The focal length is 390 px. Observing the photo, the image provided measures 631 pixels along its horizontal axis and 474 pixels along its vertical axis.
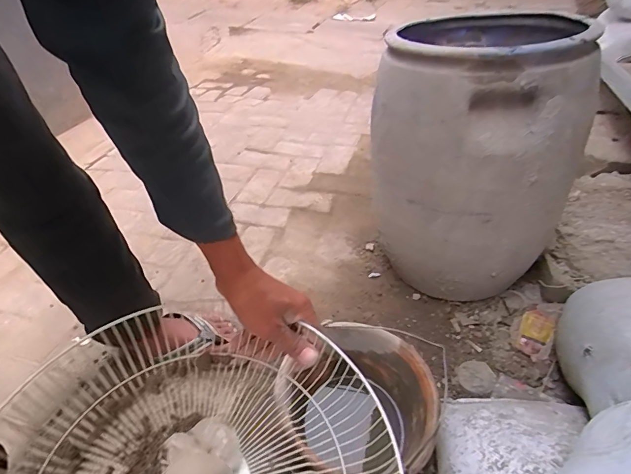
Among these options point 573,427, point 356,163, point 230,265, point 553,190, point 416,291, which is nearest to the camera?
point 230,265

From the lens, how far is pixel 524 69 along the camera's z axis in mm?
547

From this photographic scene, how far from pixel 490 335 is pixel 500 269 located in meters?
0.144

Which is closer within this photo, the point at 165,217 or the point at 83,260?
the point at 165,217

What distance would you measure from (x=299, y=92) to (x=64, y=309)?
1424mm

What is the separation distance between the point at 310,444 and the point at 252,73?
212.7cm

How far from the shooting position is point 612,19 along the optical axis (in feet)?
5.079

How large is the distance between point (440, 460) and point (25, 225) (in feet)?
2.194

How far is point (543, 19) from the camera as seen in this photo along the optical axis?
71.0cm

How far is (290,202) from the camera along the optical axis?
119.9 centimetres

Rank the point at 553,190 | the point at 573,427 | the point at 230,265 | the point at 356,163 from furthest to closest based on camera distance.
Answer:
the point at 356,163 > the point at 553,190 > the point at 573,427 > the point at 230,265

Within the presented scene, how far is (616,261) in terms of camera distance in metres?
0.778

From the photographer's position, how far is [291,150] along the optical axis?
4.830ft

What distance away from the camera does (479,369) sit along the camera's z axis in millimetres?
717

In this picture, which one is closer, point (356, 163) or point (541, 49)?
point (541, 49)

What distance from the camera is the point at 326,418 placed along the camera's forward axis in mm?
392

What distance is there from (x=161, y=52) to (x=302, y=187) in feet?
3.098

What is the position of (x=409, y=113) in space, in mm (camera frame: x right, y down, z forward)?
(156, -204, 645)

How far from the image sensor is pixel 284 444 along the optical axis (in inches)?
15.13

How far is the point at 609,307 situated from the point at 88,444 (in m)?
0.672

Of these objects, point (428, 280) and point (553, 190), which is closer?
point (553, 190)

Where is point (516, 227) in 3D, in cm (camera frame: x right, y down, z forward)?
(34.1, -1.7, 66.1)

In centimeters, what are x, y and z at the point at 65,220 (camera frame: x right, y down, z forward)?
(-34.0, -2.3, 52.5)
